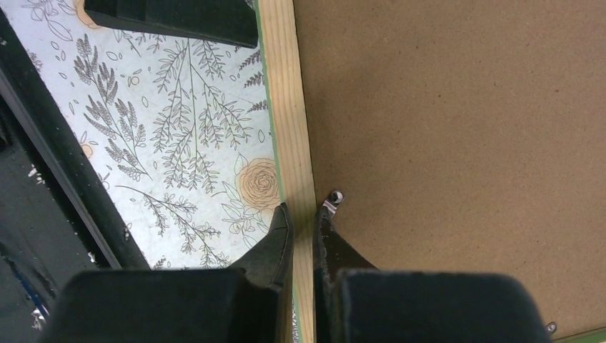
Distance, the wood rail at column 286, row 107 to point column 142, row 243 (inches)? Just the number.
7.3
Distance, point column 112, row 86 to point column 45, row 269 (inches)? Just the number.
6.3
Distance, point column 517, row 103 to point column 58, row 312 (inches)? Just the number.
7.9
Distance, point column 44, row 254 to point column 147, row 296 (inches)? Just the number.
11.5
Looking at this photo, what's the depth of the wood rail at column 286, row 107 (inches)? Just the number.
5.0
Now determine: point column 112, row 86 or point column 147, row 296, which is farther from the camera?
point column 112, row 86
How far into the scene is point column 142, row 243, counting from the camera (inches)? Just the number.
9.6
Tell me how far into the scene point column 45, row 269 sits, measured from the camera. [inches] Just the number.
9.7
